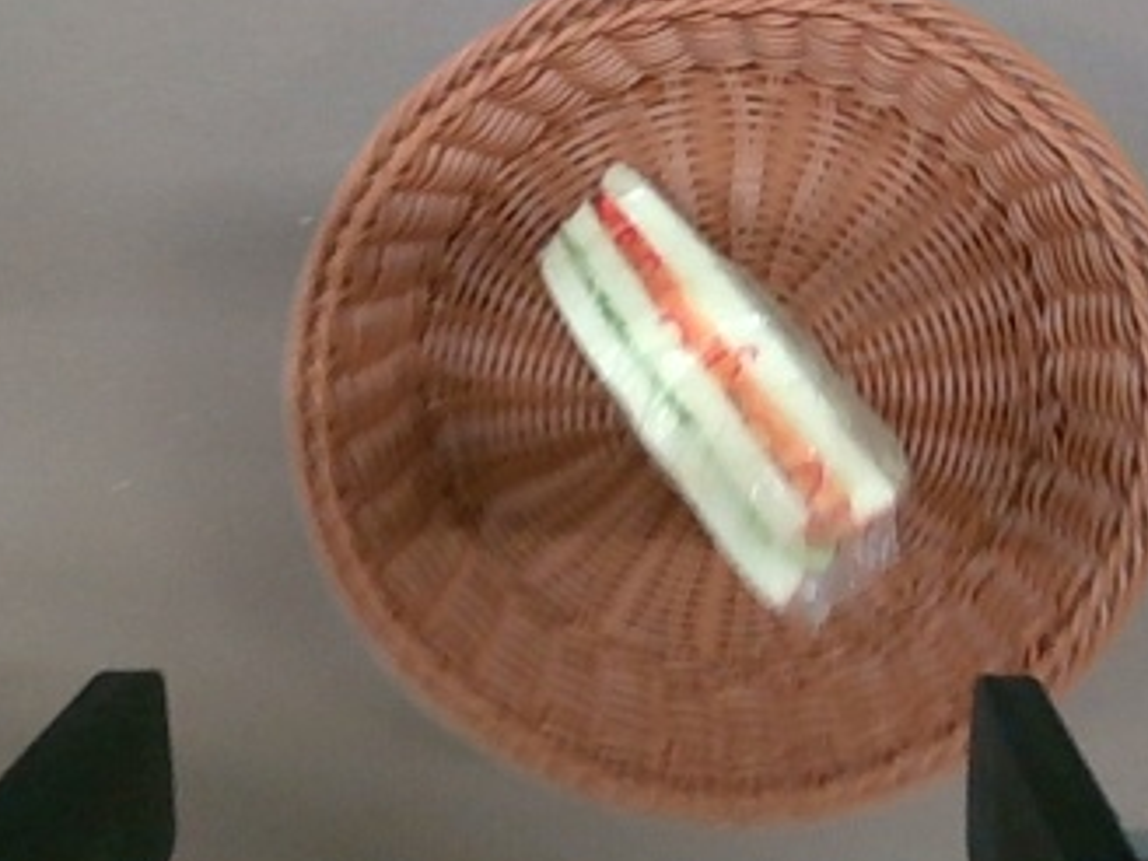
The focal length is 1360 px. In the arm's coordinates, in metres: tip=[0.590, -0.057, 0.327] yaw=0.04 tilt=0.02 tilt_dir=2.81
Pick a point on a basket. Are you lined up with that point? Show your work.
Basket: at (425, 190)
Where the gripper would land: (653, 299)
Error right in the image: about -0.075 m
Error up in the image: about 0.031 m
Image right, in the arm's axes = (cos(yaw), sin(yaw)) = (cos(0.04), sin(0.04)) = (0.999, 0.040)
Image up, in the arm's axes = (-sin(yaw), cos(yaw)) = (-0.040, 0.999)
Move = error right * image right + error up * image up = -0.075 * (0.999, 0.040) + 0.031 * (-0.040, 0.999) = (-0.076, 0.028) m
Target = tip + move = (0.590, -0.057) + (-0.076, 0.028) = (0.514, -0.029) m
Length of the move = sqrt((-0.076)^2 + 0.028^2) = 0.081 m
Lined up (within 0.02 m)? 0.081 >= 0.02, so no
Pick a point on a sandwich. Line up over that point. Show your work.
Sandwich: at (715, 386)
Where the gripper would land: (653, 299)
Error right in the image: about 0.019 m
Error up in the image: about -0.021 m
Image right, in the arm's axes = (cos(yaw), sin(yaw)) = (cos(0.04), sin(0.04)) = (0.999, 0.040)
Image up, in the arm's axes = (-sin(yaw), cos(yaw)) = (-0.040, 0.999)
Move = error right * image right + error up * image up = 0.019 * (0.999, 0.040) + (-0.021) * (-0.040, 0.999) = (0.020, -0.020) m
Target = tip + move = (0.590, -0.057) + (0.020, -0.020) = (0.610, -0.077) m
Length of the move = sqrt(0.020^2 + (-0.020)^2) = 0.028 m
Lined up before the move (within 0.02 m)? 0.028 >= 0.02, so no
